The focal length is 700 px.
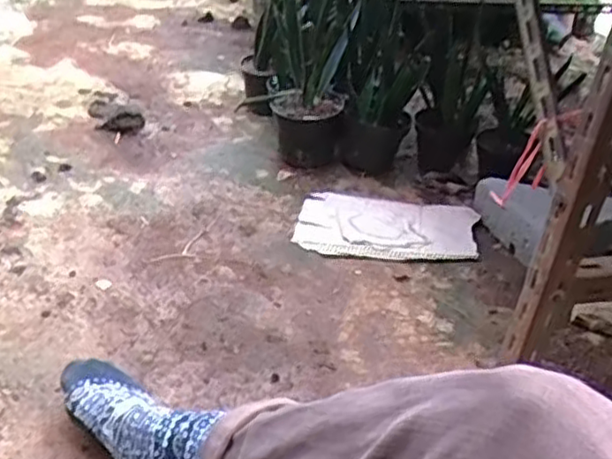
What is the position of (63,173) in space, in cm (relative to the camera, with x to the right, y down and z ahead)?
(-45.3, -10.5, 131.9)

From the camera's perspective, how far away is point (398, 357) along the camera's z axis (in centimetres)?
96.1

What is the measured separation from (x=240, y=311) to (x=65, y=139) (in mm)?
652

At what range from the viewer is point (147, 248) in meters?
1.14

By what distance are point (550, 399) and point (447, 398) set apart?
0.07 metres

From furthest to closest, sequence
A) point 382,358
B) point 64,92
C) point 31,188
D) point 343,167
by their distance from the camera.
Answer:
point 64,92 > point 343,167 > point 31,188 > point 382,358

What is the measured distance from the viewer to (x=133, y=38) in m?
2.03

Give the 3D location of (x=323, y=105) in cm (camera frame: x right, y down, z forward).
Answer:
(3.4, -24.1, 135.9)

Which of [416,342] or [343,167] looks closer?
[416,342]

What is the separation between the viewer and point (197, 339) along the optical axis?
95.9 centimetres

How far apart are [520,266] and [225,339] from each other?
52.7 cm

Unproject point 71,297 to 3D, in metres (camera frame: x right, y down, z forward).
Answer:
(-0.337, 0.097, 1.017)

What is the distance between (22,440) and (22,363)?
4.98 inches

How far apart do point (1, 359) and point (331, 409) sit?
56.4 cm

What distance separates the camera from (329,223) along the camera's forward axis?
48.07 inches

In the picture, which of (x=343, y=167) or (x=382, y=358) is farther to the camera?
(x=343, y=167)

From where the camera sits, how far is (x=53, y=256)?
110.1 centimetres

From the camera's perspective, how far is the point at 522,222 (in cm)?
115.6

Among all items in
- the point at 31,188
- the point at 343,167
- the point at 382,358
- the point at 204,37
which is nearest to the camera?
the point at 382,358

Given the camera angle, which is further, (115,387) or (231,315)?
(231,315)

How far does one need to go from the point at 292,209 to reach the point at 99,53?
93.6cm

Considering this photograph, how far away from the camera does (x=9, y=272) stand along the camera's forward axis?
1.05m

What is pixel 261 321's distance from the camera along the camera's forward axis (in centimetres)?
100.0
